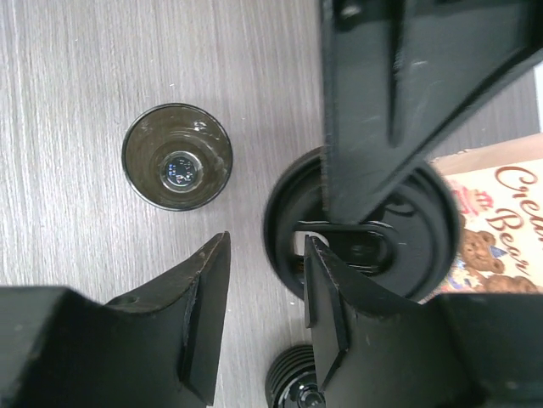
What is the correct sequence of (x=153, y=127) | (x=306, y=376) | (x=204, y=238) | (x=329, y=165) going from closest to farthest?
(x=329, y=165), (x=153, y=127), (x=306, y=376), (x=204, y=238)

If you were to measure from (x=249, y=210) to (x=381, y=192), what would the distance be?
0.871 ft

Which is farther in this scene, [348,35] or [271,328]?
[271,328]

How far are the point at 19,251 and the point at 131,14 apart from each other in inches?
10.60

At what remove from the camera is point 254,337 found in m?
0.375

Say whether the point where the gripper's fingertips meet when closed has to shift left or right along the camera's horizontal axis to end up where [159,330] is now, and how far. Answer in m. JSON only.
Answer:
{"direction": "left", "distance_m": 0.017}

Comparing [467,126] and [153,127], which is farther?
[467,126]

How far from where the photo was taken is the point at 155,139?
32.5cm

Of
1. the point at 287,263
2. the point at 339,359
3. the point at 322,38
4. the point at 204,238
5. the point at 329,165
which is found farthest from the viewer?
the point at 204,238

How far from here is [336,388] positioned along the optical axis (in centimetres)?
7.6

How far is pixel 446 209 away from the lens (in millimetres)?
137

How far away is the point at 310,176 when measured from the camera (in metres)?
0.142

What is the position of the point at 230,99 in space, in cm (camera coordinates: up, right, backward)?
(11.8, -4.8, -37.8)

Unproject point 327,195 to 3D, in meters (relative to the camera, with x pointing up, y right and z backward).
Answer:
(0.003, 0.021, -0.126)

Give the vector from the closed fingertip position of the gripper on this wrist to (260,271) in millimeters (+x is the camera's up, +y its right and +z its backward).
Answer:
(-59, -12, -231)

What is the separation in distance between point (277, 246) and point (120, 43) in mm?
324

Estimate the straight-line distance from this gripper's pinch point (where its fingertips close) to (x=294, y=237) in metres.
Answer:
0.013

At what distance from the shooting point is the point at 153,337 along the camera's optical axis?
2.17 inches

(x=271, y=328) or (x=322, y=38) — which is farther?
(x=271, y=328)

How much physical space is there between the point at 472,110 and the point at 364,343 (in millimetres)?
87

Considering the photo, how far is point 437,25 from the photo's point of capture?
9.5 cm

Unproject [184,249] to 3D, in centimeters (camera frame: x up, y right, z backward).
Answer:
(-5.0, -9.6, -36.0)

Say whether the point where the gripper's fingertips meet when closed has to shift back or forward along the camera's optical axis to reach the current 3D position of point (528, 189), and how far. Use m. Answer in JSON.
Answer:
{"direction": "forward", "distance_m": 0.089}

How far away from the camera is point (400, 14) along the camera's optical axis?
0.092 m

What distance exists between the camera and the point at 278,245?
146 mm

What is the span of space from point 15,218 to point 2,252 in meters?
0.035
